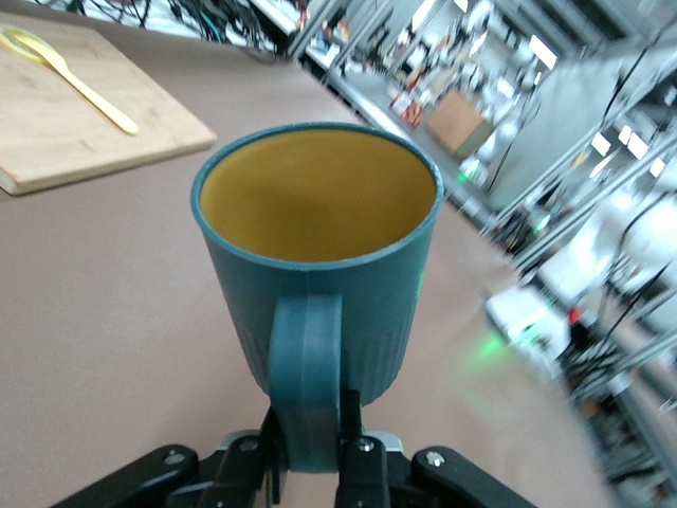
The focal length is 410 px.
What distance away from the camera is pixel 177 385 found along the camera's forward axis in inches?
12.38

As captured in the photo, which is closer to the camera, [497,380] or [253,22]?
[497,380]

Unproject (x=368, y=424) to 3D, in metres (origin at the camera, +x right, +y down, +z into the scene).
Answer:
(0.028, 0.172, 0.424)

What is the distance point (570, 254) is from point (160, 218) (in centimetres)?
90.1

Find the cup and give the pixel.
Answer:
(318, 255)

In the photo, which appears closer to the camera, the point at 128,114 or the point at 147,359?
the point at 147,359

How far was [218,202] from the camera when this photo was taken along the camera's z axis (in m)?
0.131

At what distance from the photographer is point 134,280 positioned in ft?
1.167

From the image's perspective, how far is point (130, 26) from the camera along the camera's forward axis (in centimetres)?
74.5

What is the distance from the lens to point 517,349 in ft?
2.951

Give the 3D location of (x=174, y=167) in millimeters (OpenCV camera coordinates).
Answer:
(-213, -115, 518)

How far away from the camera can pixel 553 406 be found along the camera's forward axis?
80.9 centimetres

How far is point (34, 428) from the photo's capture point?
237 mm

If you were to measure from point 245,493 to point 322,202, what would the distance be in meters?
0.106

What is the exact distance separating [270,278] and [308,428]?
4.1cm

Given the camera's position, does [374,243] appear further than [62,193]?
No

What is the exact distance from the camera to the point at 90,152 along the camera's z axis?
41.1 centimetres

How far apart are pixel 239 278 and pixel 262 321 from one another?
0.60 inches
